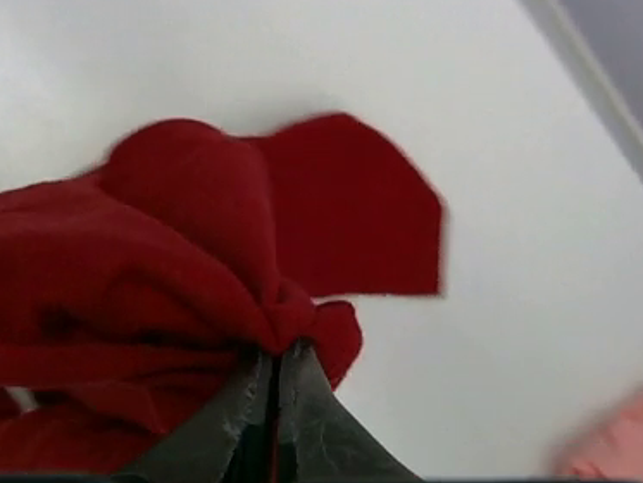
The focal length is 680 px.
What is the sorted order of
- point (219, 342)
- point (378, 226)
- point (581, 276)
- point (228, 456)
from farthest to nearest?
point (581, 276) → point (378, 226) → point (219, 342) → point (228, 456)

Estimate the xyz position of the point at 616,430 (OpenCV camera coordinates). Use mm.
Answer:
(243, 156, 561)

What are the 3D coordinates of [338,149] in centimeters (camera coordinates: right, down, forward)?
(1.2, -6.8, 51.0)

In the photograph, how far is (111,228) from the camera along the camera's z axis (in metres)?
0.155

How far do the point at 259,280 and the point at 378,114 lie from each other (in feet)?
1.325

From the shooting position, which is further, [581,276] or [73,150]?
[581,276]

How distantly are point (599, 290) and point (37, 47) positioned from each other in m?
0.495

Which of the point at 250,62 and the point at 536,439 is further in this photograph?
the point at 536,439

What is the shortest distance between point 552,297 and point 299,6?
321mm

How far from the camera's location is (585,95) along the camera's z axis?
0.618 meters

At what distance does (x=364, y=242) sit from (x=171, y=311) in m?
0.375

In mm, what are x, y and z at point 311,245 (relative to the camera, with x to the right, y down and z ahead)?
(-8, 3, 494)

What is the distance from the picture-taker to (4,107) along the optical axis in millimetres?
438

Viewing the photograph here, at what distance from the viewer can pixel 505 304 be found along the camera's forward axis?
57.1cm

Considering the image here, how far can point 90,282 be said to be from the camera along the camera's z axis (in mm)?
150

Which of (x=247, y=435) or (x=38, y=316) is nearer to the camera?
(x=247, y=435)

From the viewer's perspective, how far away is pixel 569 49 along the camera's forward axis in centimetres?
61.3

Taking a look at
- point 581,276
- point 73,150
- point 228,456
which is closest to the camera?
point 228,456

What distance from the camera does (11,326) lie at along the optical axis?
155mm

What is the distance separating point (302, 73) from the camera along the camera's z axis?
51.5cm

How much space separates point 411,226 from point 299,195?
0.098 metres

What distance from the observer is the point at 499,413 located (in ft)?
1.851

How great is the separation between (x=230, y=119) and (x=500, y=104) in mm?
235
